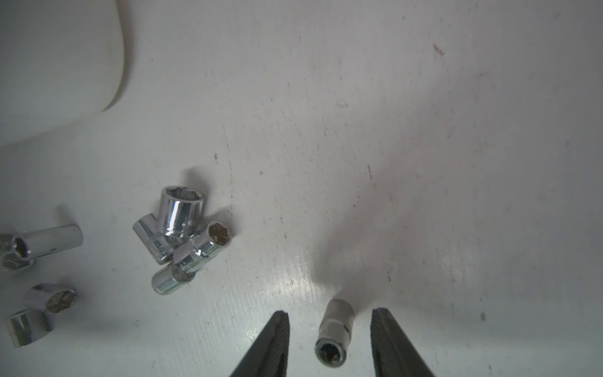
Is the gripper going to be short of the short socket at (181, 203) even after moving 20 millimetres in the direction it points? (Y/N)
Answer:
Y.
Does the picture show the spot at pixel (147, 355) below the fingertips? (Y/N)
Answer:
Y.
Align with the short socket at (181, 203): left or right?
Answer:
For the short socket at (181, 203), it's left.
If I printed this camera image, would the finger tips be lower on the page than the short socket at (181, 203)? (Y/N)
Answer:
Y.
